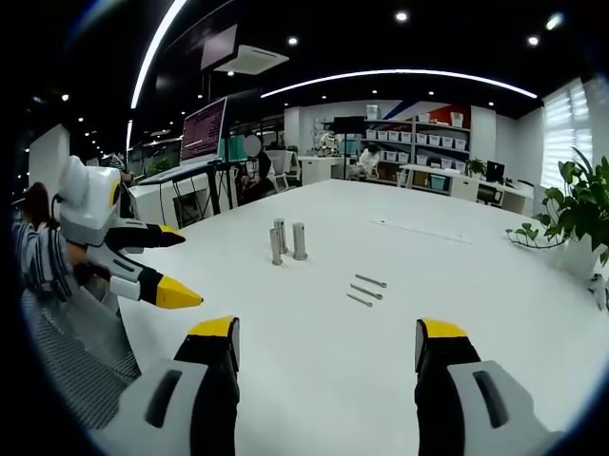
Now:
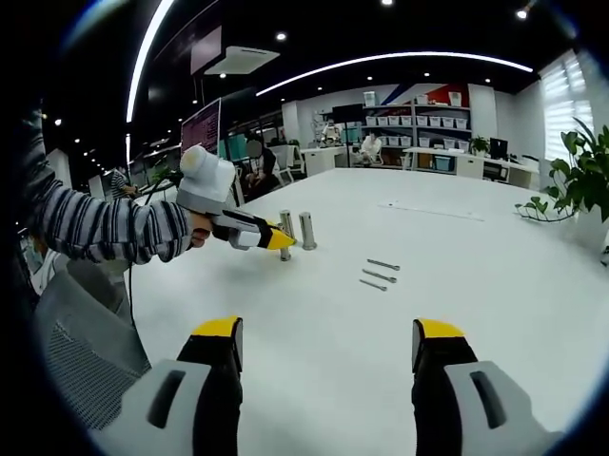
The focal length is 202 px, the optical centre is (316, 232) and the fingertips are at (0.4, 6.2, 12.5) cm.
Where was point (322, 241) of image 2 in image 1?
[311, 254]
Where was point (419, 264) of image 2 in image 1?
[405, 282]
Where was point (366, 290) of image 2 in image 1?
[353, 304]
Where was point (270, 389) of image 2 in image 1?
[261, 391]
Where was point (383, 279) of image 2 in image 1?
[370, 295]
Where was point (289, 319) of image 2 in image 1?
[279, 326]
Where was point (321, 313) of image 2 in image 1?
[308, 323]
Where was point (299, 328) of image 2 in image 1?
[288, 335]
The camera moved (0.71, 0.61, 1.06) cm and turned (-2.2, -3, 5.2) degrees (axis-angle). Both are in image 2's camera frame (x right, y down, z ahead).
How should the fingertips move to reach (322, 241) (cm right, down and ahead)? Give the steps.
Match in image 1: (311, 254)
Lens distortion: small
Without the rotation = (311, 254) rotated by (2.2, 3, -5.2) degrees = (323, 246)
Parallax in y = 246 - 241 = 5 px, too small to triangulate
Estimated depth: about 37.3 cm
Right of the camera = (x - centre x) * depth / focal length = (322 - 316) * 37.3 / 202 = 1.1 cm
Down from the camera = (y - centre y) * depth / focal length = (241 - 232) * 37.3 / 202 = 1.7 cm
From the fingertips = (right, down, depth) - fingertips = (1.1, 1.7, 37.3) - (0.4, 6.2, 12.5) = (0.7, -4.5, 24.8) cm
Between the fingers? no
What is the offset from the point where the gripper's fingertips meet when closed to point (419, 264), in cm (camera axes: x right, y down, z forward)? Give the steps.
Match in image 1: (405, 282)
Lens distortion: small
Without the rotation = (405, 282) rotated by (2.2, 3, -5.2) degrees = (421, 266)
Parallax in x = 421 - 419 = 2 px, too small to triangulate
Estimated depth: about 27.2 cm
Right of the camera: about 15.3 cm
Down from the camera: about 4.8 cm
From the fingertips = (right, down, depth) - fingertips = (15.3, 4.8, 27.2) - (0.4, 6.2, 12.5) = (14.9, -1.4, 14.7) cm
Between the fingers? no
